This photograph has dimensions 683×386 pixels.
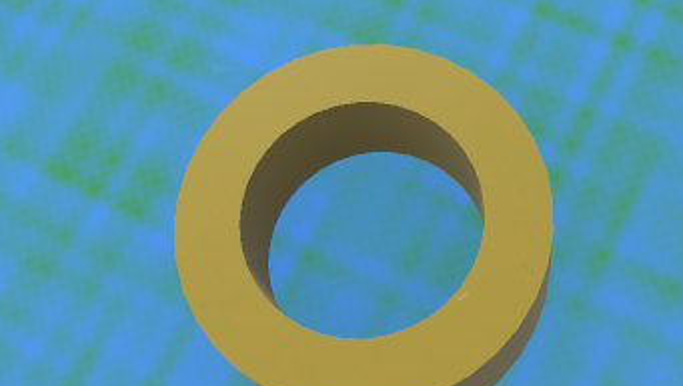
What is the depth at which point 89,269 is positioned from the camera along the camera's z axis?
0.572 ft

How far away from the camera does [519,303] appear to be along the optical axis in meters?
0.144

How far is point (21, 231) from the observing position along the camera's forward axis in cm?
17.8

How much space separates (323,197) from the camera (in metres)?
0.173

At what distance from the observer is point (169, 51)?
18.5cm
